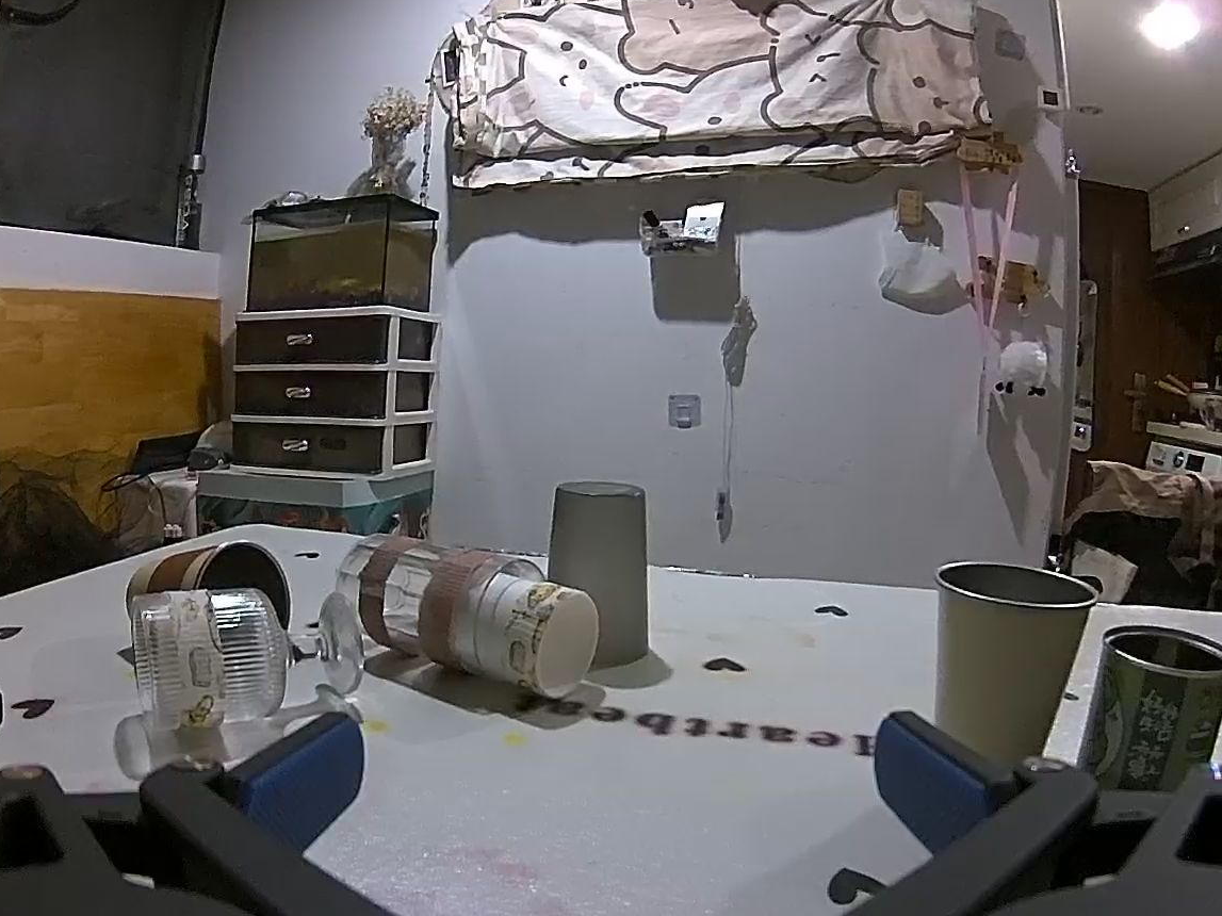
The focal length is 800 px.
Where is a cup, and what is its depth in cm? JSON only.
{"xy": [1013, 626], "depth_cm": 32.6}
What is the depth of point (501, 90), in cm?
130.7
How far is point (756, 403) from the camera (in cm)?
134.4
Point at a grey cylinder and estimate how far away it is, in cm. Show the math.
Location: (599, 554)
Edges: (596, 481), (599, 666)
Span in the image = sqrt((599 - 596)^2 + (666 - 481)^2) = 185 px
Real span ≈ 12.3 cm
Depth = focal length * real span / span in the image = 800 * 12.3 / 185 = 53.2 cm
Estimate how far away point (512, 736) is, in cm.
41.6
